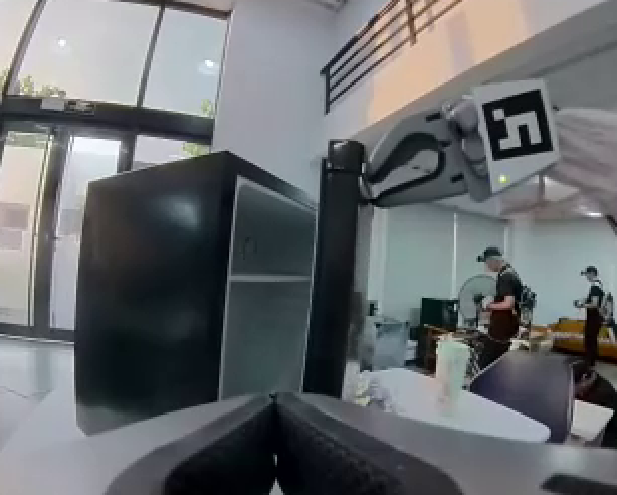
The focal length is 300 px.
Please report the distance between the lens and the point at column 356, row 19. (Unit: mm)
3247
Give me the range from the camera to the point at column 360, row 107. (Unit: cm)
273.1
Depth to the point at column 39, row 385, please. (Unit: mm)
1719
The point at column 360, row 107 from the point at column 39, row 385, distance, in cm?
370.6
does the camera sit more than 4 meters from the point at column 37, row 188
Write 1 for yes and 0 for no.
0
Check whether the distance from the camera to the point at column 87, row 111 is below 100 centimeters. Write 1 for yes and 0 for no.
0
